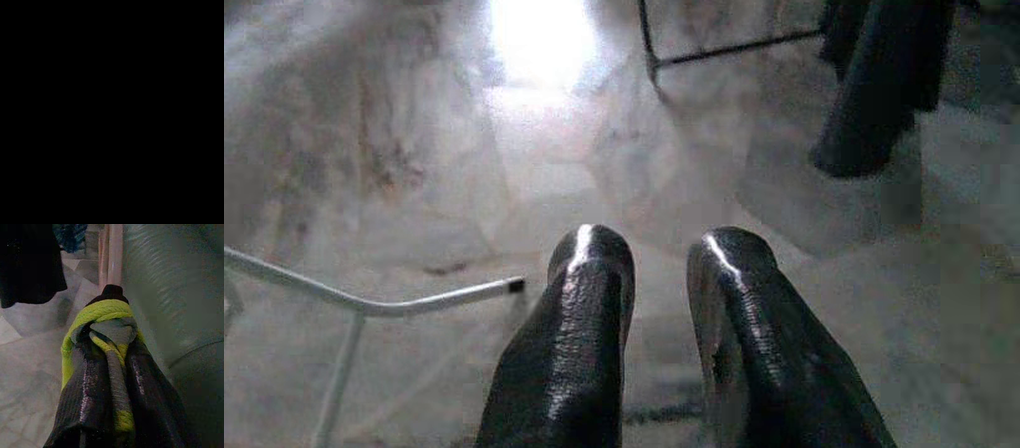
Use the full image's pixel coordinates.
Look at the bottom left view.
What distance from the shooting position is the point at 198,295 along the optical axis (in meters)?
0.469

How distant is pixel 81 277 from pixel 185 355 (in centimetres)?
79.7

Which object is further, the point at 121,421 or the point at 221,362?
the point at 221,362

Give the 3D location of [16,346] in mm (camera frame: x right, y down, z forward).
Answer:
(-429, 45, 812)

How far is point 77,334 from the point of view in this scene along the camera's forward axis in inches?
2.92

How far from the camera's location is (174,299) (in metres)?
0.488

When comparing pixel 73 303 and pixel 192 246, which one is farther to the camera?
pixel 73 303

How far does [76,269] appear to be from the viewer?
1099 mm

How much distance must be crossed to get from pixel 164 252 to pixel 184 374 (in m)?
0.332

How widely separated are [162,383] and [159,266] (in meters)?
0.518

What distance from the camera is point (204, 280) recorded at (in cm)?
48.8

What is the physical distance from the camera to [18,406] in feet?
2.263

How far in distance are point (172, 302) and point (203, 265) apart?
134mm

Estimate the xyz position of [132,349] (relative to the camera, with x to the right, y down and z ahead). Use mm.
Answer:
(7, 5, 73)

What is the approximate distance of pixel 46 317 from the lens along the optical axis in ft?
2.961

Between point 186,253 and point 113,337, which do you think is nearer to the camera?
point 113,337

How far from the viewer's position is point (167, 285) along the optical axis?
50.4 cm
